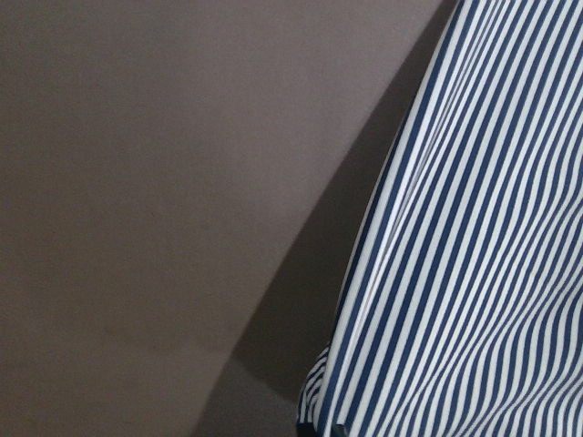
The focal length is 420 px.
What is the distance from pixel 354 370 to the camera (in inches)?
6.78

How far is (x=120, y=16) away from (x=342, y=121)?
0.350 ft

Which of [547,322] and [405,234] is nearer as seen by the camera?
[405,234]

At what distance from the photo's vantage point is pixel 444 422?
190 mm

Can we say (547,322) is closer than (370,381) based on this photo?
No

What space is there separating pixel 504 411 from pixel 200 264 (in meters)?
0.16

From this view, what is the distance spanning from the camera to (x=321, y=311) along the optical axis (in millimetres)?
194

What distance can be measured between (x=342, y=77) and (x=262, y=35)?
4.1 centimetres

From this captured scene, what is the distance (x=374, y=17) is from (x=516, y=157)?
0.312 ft

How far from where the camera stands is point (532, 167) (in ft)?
0.67

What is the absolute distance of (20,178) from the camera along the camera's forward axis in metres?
0.17

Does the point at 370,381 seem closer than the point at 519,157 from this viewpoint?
Yes

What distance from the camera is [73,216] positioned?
6.97 inches

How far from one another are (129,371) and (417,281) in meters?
0.13

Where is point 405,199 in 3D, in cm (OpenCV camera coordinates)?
(5.0, -0.9, 18.5)

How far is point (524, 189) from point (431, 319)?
7.9cm

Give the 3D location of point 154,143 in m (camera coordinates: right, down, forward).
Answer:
(-0.059, -0.033, 0.183)

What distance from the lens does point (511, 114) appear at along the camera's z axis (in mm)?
204

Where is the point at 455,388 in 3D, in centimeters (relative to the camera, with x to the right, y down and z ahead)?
(7.5, 7.6, 19.2)

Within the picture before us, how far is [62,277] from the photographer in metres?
0.18

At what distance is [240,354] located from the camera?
0.19m
